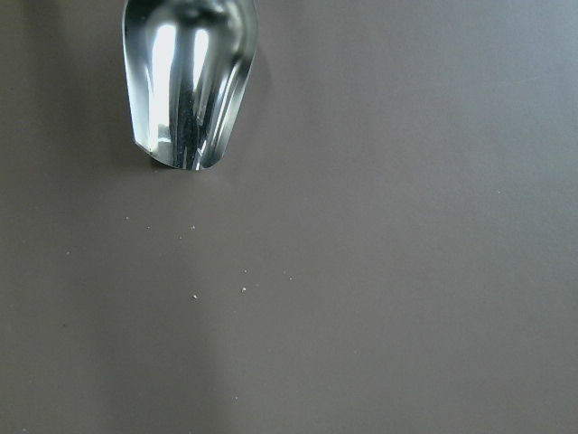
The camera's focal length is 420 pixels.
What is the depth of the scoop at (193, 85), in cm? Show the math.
Real span: about 8.7 cm
Opposite edges: (126, 85), (246, 85)
Apparent span = 246 - 126 = 120 px
Distance from the camera = focal length * real span / apparent span = 420 * 8.7 / 120 = 30.4 cm
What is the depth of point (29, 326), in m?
0.331
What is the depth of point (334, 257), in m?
0.337
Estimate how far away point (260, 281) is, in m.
0.336
